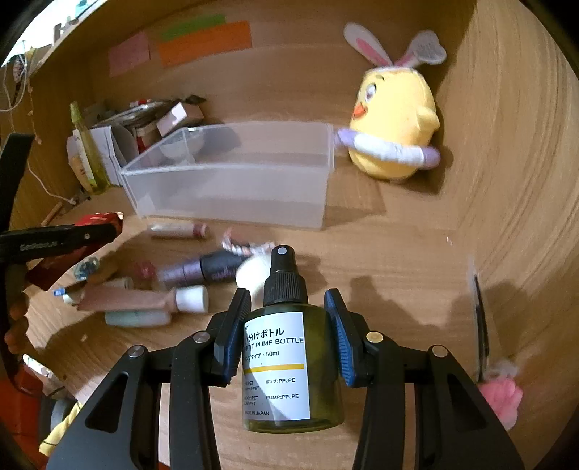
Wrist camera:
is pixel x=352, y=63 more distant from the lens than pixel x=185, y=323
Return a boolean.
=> true
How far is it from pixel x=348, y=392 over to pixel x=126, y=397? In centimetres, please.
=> 12.9 cm
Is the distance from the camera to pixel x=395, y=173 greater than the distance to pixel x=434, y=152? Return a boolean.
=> true
